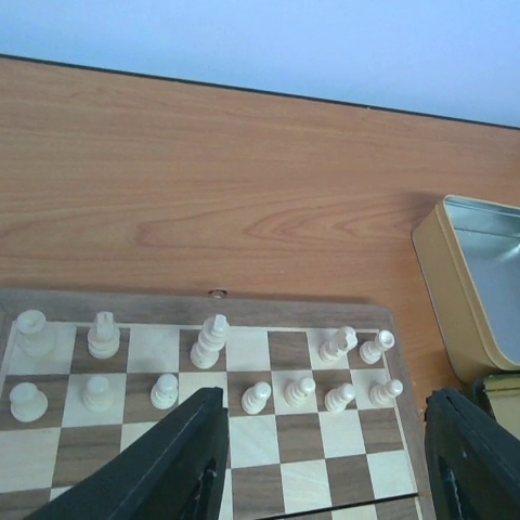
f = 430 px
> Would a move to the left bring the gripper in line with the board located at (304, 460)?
Yes.
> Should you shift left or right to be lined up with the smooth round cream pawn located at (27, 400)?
left
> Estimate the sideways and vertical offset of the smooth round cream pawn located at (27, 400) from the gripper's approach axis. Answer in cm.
14.9 left, 7.9 down
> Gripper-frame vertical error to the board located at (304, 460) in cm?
15.7 down
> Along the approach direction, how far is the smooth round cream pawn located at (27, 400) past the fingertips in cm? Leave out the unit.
8.8
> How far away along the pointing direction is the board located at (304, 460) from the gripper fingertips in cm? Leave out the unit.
11.9
